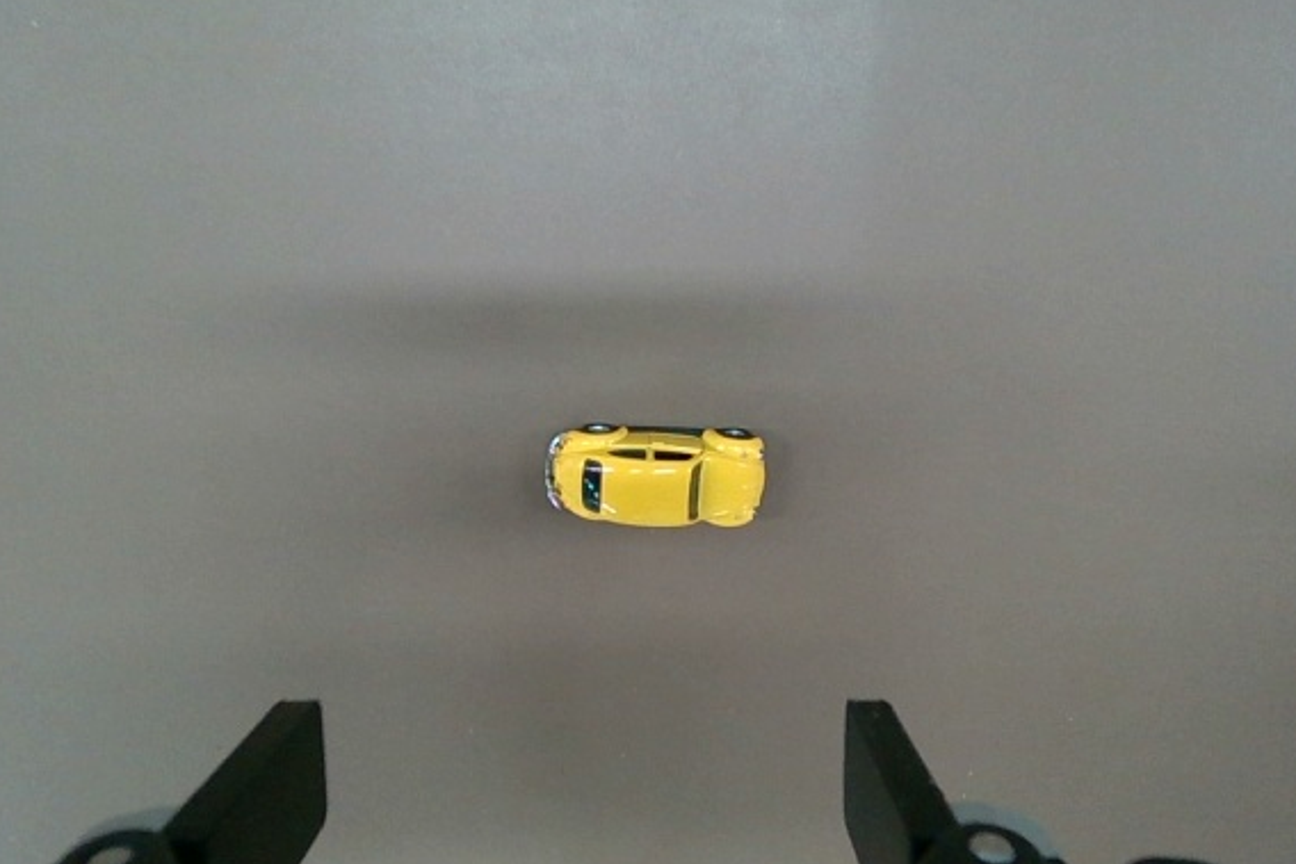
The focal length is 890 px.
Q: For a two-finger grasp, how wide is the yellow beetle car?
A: 0.048 m
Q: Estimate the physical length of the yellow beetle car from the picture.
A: 0.107 m
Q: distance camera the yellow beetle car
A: 0.420 m
